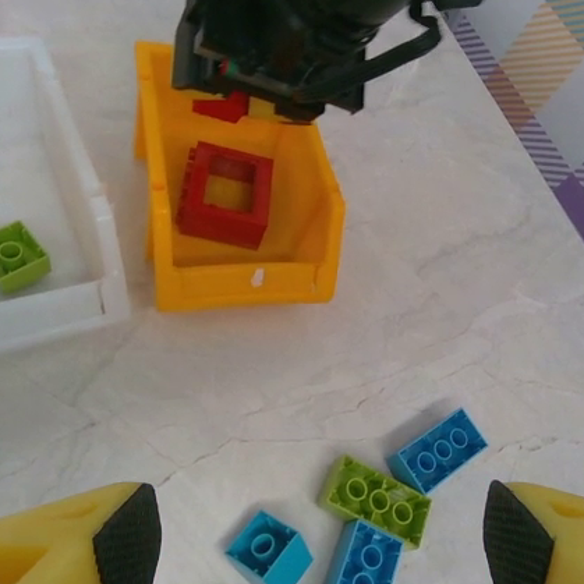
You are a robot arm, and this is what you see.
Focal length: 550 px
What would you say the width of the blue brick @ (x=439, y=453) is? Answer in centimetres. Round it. ~3 centimetres
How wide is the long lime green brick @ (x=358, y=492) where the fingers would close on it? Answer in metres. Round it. ~0.03 metres
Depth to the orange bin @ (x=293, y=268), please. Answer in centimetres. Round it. ~36 centimetres
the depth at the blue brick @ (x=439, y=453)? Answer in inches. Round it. ~15 inches
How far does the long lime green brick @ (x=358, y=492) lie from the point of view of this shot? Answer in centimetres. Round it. ~34 centimetres
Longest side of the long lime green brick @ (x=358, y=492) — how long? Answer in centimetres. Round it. ~7 centimetres
